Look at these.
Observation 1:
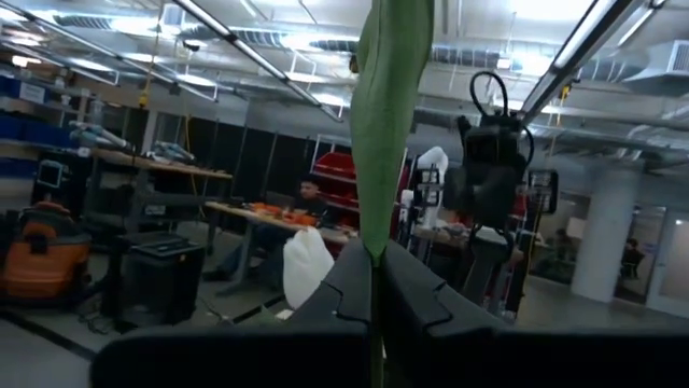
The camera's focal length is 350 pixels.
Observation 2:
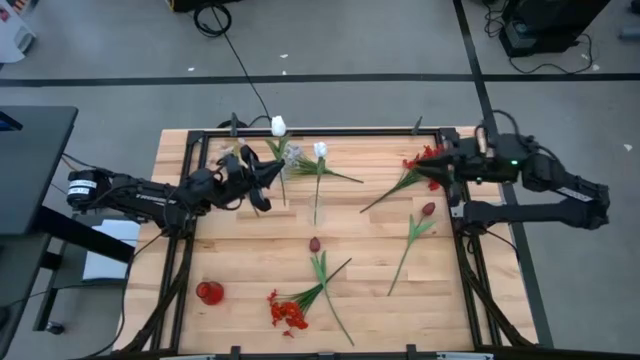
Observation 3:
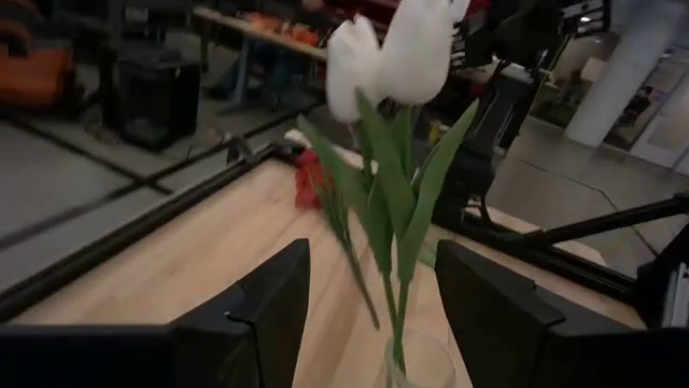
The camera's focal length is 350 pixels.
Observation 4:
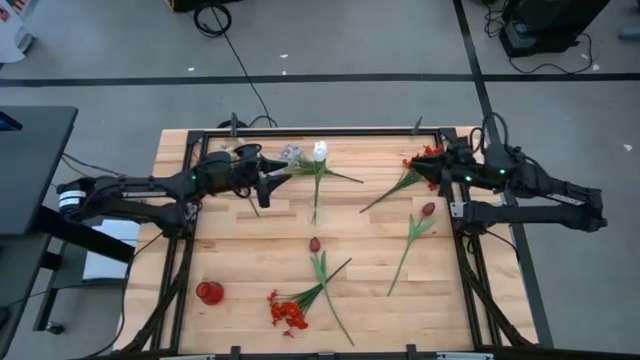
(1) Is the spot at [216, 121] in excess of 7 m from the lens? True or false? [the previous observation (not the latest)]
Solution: false
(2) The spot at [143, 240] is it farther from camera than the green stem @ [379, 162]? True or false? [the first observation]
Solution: true
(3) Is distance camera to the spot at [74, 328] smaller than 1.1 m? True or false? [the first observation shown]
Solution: false
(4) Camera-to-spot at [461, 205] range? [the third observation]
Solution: 0.66 m
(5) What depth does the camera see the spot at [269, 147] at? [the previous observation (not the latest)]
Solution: 0.72 m
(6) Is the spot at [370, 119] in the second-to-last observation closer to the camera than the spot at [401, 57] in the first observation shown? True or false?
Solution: false
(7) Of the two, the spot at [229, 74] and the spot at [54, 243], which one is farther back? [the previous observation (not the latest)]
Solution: the spot at [229, 74]
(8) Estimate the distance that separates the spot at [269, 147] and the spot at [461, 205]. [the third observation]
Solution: 0.40 m
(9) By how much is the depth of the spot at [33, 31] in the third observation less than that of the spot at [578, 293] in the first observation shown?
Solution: 3.05 m
